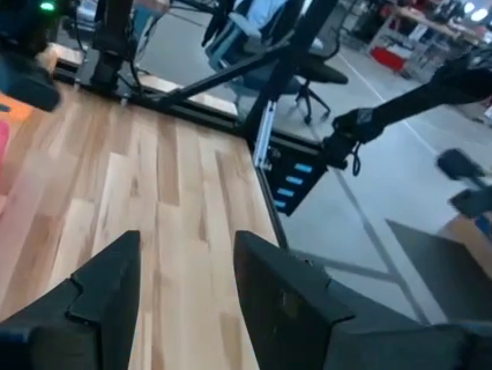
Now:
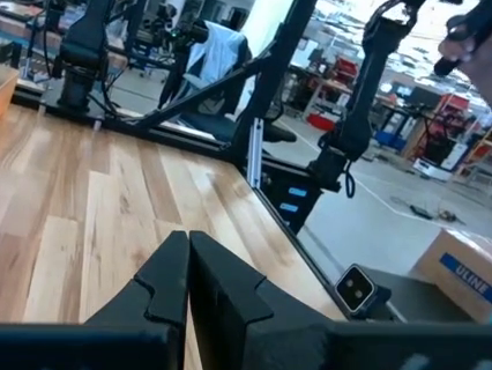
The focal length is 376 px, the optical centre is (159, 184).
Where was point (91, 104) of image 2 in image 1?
[119, 82]
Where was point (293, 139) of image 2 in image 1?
[345, 81]
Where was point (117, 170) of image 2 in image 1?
[134, 151]
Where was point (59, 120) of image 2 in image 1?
[91, 96]
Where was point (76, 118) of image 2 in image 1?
[106, 95]
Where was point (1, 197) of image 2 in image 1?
[39, 181]
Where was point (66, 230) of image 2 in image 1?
[85, 212]
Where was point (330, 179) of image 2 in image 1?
[338, 158]
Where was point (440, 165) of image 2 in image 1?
out of view
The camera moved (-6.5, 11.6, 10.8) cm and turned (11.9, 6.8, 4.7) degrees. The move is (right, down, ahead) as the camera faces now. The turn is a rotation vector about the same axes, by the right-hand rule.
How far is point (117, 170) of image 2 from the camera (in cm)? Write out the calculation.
Same point in image 1: (134, 151)
Lens distortion: small
Corrected for the turn = (134, 151) rotated by (-11.9, -6.8, -4.7) degrees = (89, 234)
Parallax in y = 234 - 170 = 64 px
Pixels from centre = 234 - 184 = 50 px
Depth = (focal length * move down - pixels from centre * move ahead) / parallax = (376 * 11.6 - 50 * 10.8) / 64 = (4361.6 - 540) / 64 = 3821.6 / 64 = 59.7 cm
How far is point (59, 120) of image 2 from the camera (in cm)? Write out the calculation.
Same point in image 1: (91, 96)
Lens distortion: small
Corrected for the turn = (91, 96) rotated by (-11.9, -6.8, -4.7) degrees = (42, 182)
Parallax in y = 182 - 120 = 62 px
Pixels from centre = 182 - 184 = -2 px
Depth = (focal length * move down - pixels from centre * move ahead) / parallax = (376 * 11.6 - (-2) * 10.8) / 62 = (4361.6 - (-21.6)) / 62 = 4383.2 / 62 = 70.7 cm
